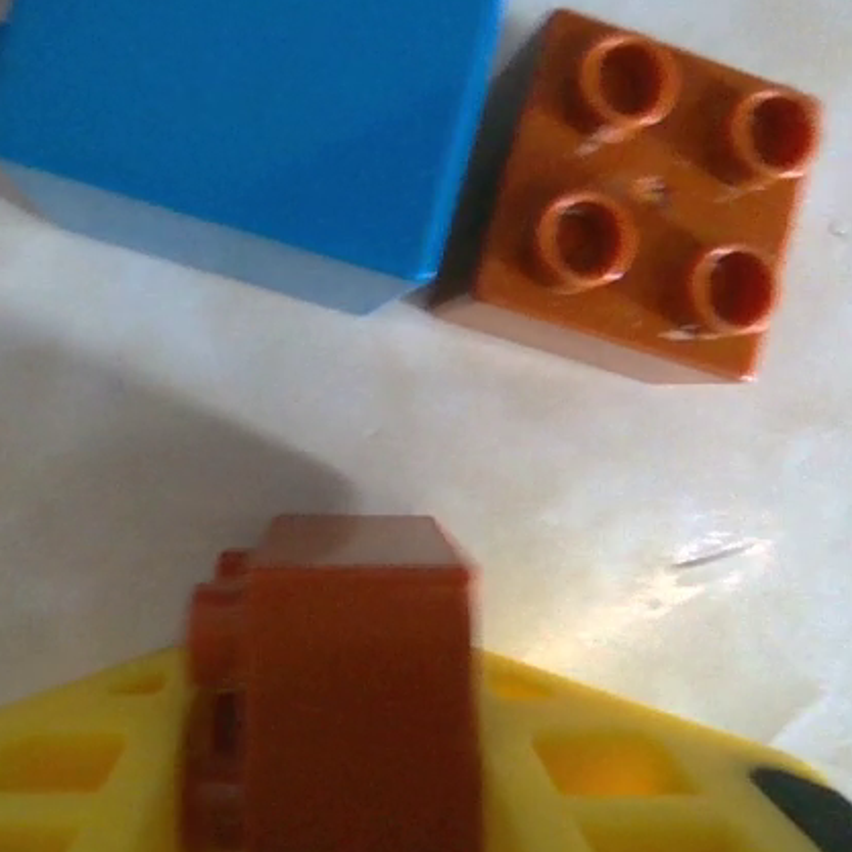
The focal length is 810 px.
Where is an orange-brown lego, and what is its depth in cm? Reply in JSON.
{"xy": [644, 213], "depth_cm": 8.1}
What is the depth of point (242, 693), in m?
0.064
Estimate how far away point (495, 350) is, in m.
0.100
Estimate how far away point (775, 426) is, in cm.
10.4
